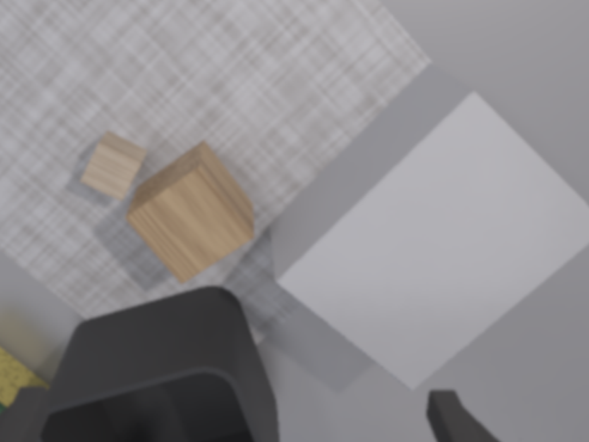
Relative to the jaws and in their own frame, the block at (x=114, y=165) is 0.060 m to the left, 0.016 m up and 0.154 m forward.
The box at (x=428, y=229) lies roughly 0.139 m from the fingertips.
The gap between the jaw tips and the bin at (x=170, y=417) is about 0.235 m.
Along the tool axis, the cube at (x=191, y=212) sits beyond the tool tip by 0.134 m.
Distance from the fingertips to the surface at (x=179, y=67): 0.187 m.
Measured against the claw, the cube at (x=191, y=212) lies left.
